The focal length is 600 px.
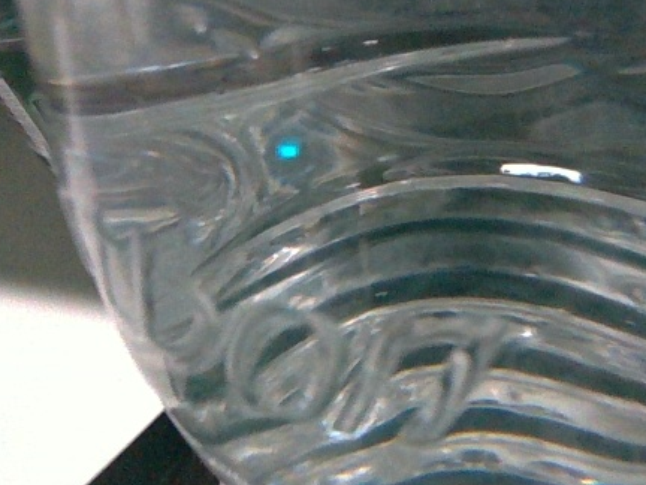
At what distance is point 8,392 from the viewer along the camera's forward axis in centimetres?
22.3

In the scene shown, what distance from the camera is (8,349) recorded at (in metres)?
0.235

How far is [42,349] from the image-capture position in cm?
23.2

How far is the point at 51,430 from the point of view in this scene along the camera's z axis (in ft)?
0.689

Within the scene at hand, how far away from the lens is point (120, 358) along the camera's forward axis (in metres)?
0.222

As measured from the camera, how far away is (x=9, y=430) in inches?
8.39

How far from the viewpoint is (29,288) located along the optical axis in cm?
25.3

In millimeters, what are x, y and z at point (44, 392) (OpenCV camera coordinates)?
(-98, 53, 220)

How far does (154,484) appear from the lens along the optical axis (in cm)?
7.5

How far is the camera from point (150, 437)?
8.3 centimetres
